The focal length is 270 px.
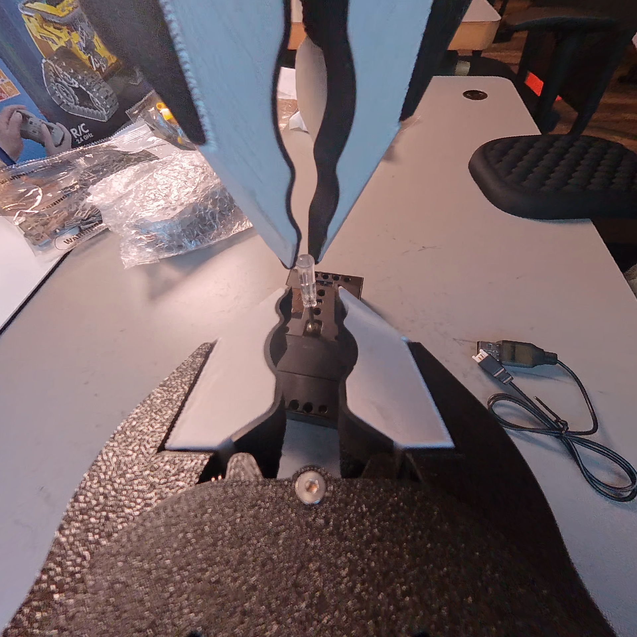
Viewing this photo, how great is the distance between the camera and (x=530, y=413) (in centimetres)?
16.7

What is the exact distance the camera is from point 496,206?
270mm

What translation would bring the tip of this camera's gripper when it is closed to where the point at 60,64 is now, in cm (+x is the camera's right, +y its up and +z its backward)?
(-30.4, 28.5, -16.2)

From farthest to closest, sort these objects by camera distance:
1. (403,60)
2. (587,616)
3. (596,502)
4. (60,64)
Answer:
1. (60,64)
2. (596,502)
3. (403,60)
4. (587,616)

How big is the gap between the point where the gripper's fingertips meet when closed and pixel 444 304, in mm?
116

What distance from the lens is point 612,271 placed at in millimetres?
221

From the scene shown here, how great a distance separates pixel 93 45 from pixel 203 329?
41.6cm

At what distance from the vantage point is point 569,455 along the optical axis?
15.3 centimetres

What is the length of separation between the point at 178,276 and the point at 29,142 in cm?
29.5

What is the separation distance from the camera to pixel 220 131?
6.9 cm

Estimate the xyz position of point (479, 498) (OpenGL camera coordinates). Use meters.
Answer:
(0.033, -0.037, -0.054)

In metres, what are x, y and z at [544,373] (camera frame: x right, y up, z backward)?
(0.152, -0.037, -0.179)

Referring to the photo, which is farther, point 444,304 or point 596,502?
point 444,304

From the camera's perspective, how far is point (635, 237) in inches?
9.88

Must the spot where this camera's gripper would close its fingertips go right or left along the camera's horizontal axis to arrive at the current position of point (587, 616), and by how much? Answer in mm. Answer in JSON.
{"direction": "right", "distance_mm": 41}

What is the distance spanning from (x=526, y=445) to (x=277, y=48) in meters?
0.21

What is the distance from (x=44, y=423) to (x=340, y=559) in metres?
0.23

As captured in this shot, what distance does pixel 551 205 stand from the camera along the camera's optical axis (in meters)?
0.25

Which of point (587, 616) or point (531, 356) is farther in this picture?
point (531, 356)

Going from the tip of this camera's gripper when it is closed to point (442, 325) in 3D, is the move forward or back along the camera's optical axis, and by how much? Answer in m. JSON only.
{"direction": "forward", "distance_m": 0.049}

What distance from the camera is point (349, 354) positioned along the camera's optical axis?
103 millimetres

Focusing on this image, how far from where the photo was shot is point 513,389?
17.5 centimetres

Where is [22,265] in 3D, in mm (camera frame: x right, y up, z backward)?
(-272, 48, -245)

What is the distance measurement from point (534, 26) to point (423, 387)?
97.4 cm

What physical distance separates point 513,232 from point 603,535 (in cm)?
22.5

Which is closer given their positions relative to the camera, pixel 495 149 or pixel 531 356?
pixel 531 356

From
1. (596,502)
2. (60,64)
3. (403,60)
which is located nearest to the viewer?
(403,60)
